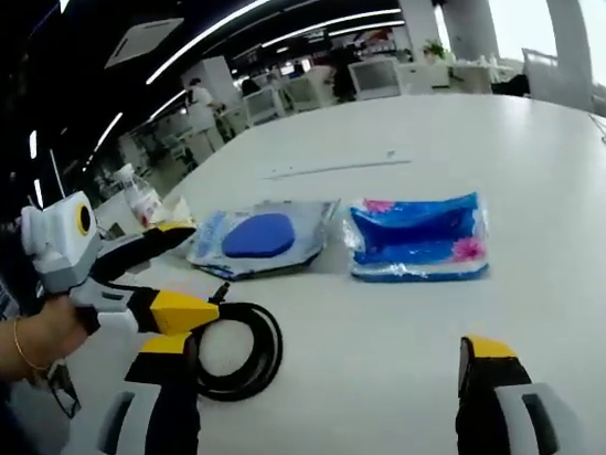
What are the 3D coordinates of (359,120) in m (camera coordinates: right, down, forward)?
(0.154, -0.303, 0.599)

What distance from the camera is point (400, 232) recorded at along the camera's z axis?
0.679 ft

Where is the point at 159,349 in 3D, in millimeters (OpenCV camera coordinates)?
(-63, 51, 76)

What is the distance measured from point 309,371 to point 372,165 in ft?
1.065

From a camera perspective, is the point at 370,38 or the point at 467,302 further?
the point at 370,38

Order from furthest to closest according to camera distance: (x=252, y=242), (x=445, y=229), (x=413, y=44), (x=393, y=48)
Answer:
(x=393, y=48), (x=413, y=44), (x=252, y=242), (x=445, y=229)

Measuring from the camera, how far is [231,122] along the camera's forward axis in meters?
3.269

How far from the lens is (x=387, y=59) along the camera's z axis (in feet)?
5.136

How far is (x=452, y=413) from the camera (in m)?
0.092

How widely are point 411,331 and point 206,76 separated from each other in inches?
235.28

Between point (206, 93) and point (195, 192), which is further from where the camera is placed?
point (206, 93)

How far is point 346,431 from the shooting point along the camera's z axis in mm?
111

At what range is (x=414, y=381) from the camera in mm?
123

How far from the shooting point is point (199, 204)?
1.657 feet

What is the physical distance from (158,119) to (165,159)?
1022mm

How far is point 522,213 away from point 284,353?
0.301 m

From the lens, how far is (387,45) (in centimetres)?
402.4
